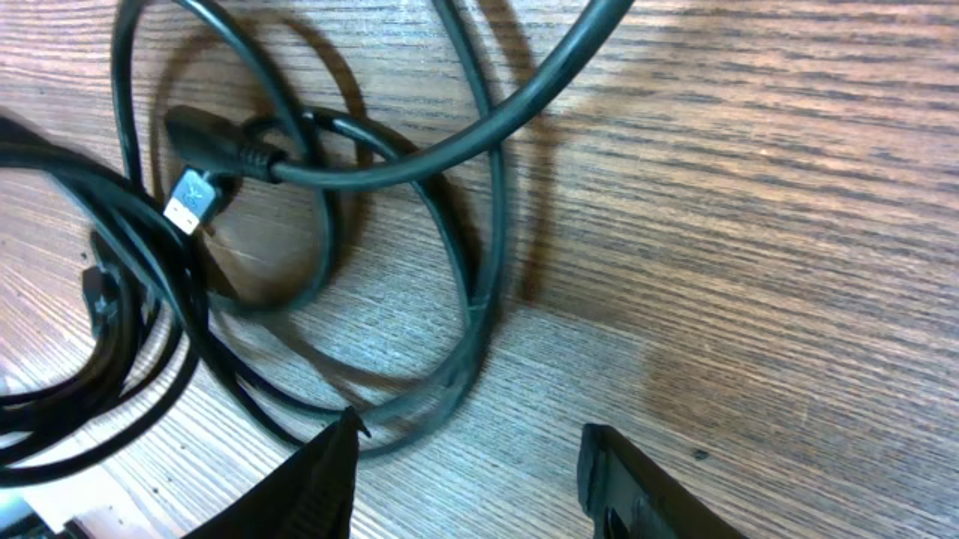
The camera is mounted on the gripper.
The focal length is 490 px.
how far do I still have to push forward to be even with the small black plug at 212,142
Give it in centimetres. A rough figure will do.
6cm from the fingertips.

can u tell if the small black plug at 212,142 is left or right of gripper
It's left for the small black plug at 212,142.

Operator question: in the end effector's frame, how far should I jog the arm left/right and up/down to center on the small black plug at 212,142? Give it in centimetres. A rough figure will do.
The gripper should go 7cm left and 5cm up.

